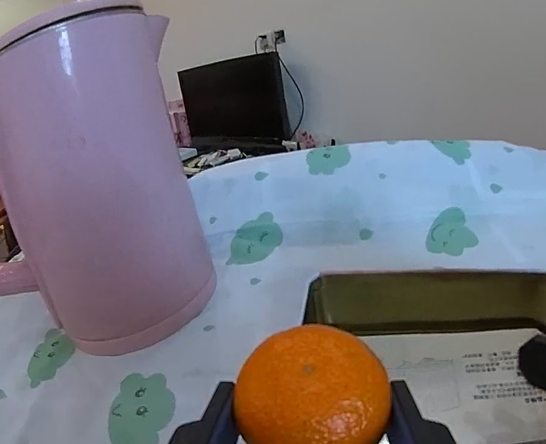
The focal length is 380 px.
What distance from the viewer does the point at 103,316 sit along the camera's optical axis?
227 millimetres

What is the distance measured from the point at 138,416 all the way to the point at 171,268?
0.326 feet

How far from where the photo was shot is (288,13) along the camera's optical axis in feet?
5.200

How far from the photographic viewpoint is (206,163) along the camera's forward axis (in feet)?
6.334

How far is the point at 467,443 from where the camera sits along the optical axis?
133 mm

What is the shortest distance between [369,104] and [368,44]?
26.6cm

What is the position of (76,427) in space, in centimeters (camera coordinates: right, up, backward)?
(-12.2, -11.4, -17.7)

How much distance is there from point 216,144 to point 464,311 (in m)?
2.011

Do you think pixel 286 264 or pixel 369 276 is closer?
pixel 369 276

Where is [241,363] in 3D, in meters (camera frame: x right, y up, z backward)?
(-0.020, -0.083, -0.211)

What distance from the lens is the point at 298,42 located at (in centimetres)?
162.3

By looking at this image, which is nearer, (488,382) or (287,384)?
(287,384)

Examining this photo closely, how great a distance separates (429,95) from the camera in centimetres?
131.3

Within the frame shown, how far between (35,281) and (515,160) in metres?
0.449

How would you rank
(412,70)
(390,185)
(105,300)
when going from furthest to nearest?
(412,70), (390,185), (105,300)

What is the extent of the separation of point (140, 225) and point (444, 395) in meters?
0.202

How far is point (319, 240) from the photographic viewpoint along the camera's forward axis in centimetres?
32.7

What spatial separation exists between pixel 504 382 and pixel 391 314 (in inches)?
3.05

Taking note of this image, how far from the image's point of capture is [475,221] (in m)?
0.314

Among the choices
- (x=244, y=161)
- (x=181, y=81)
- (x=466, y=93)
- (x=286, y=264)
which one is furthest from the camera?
(x=181, y=81)

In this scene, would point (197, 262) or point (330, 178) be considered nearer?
point (197, 262)

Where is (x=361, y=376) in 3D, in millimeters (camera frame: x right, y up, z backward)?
(24, -42, -93)

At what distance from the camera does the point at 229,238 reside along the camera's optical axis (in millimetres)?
343
